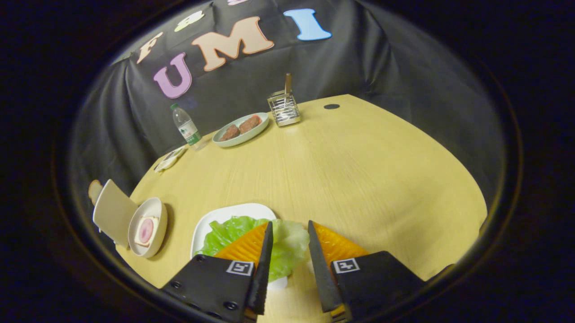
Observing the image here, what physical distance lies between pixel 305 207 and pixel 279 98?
0.369 metres

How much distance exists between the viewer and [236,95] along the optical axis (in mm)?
631

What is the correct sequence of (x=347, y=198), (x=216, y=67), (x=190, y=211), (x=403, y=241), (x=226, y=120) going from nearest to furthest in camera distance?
(x=403, y=241) < (x=347, y=198) < (x=190, y=211) < (x=216, y=67) < (x=226, y=120)

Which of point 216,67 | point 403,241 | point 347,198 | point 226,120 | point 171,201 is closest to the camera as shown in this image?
point 403,241

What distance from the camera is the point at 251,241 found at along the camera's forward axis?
0.351 feet

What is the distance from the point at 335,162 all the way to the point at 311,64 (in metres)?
0.618

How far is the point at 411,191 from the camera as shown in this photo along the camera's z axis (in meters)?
0.159

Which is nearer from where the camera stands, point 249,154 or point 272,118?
point 249,154

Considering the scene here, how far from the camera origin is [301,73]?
22.44 inches

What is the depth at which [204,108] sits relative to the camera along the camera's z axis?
65.3 centimetres

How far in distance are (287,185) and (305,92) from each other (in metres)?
0.614

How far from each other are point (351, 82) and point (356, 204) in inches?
27.86

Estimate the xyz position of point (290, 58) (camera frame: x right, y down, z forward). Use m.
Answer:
(-0.006, -0.591, 0.508)

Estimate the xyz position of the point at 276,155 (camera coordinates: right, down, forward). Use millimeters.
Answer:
(-35, -30, 325)

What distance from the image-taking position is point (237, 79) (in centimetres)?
56.8

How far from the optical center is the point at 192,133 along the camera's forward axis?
46.6 cm

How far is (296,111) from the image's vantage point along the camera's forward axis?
424 mm

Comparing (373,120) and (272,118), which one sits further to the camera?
(272,118)

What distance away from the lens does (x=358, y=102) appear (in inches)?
19.48

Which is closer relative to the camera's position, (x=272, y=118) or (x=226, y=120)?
(x=272, y=118)

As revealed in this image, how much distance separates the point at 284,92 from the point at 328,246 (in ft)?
1.535

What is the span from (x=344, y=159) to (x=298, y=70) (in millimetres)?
603

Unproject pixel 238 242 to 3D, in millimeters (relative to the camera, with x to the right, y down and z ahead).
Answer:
(-45, 72, 103)
